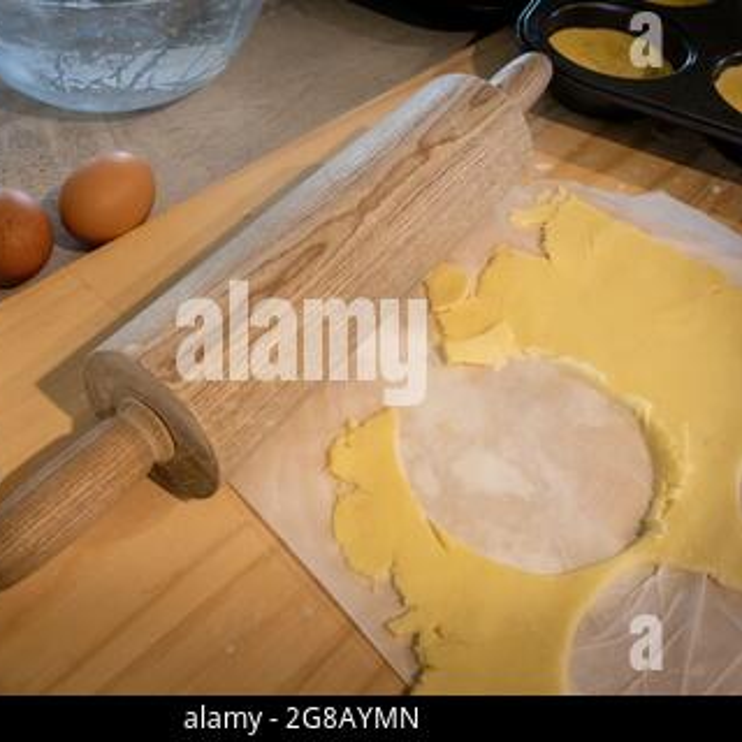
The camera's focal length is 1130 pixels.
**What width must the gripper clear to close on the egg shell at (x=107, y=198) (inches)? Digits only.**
1.5

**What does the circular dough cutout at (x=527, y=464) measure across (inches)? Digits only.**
4.4

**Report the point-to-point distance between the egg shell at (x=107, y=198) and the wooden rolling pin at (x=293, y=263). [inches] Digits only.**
4.7

